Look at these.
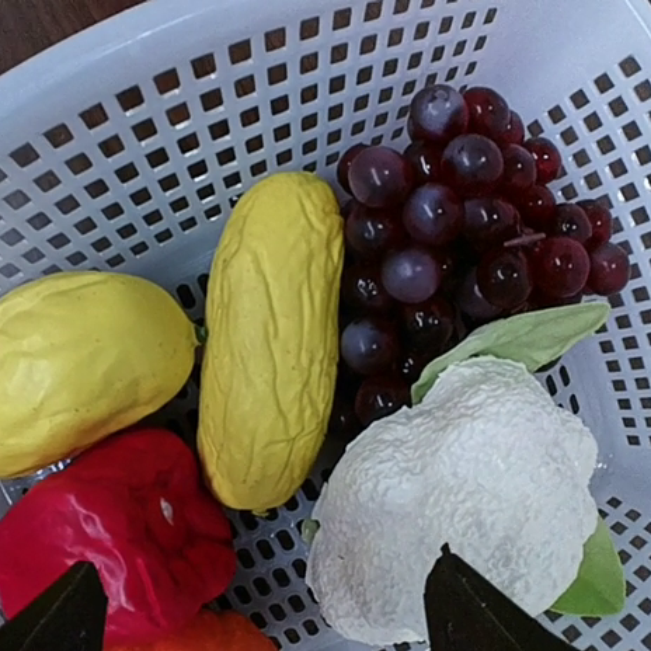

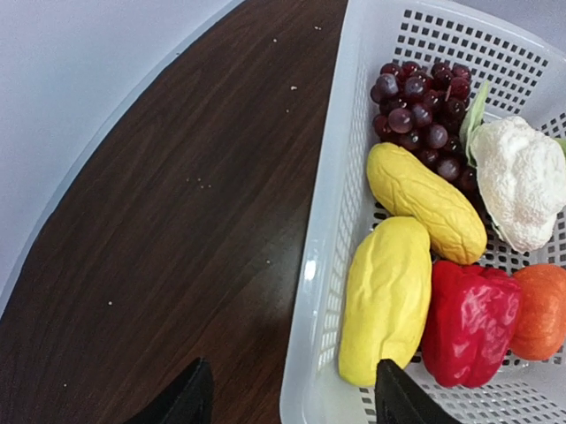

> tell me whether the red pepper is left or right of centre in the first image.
Left
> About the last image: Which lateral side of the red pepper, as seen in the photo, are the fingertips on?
Left
